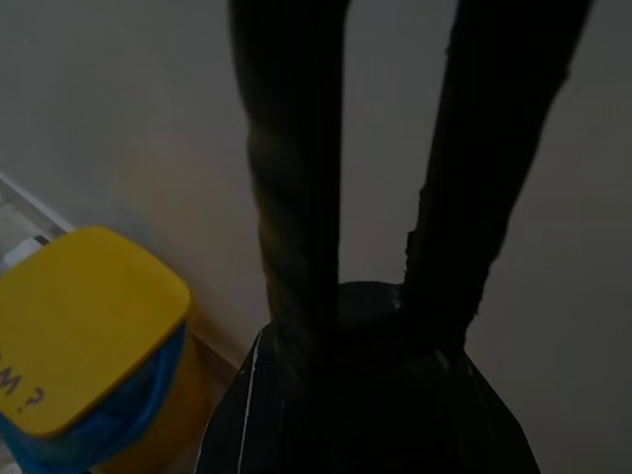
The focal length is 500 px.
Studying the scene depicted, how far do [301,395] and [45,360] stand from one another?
0.540 metres

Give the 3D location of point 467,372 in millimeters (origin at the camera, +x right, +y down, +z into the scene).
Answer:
(23, 21, 78)

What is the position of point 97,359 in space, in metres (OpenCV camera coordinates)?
(-0.228, 0.127, 0.517)

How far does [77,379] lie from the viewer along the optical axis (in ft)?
1.649

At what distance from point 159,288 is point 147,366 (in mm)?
92

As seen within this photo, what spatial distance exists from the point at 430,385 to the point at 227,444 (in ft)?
0.095

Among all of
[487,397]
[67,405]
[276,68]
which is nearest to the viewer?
[276,68]

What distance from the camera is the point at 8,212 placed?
1021 millimetres

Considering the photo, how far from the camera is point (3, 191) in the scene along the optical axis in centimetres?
103.2

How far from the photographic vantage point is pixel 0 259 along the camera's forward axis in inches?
36.77

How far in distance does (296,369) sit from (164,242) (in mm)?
580

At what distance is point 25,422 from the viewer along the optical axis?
0.478 metres

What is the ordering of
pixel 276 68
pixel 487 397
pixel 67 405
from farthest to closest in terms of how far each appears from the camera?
pixel 67 405 > pixel 487 397 > pixel 276 68

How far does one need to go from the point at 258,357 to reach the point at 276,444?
0.66 inches

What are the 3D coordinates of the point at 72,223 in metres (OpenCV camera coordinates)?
(-0.424, -0.023, 0.860)

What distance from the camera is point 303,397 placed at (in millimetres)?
69

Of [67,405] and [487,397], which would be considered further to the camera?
[67,405]

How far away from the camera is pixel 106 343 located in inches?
20.81

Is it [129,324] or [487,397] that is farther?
[129,324]

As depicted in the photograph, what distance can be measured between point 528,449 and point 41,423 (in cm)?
52.3

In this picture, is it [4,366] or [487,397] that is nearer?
[487,397]

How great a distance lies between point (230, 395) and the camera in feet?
0.250

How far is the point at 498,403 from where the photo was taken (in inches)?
2.99
